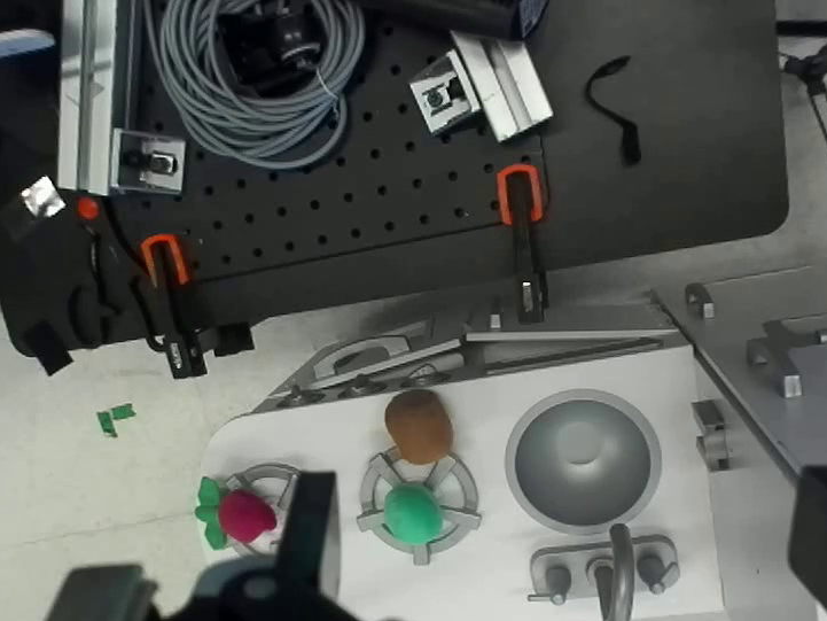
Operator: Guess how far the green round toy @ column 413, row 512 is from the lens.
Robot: around 0.858 meters
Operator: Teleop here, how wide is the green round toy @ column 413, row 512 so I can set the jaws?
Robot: around 0.058 meters
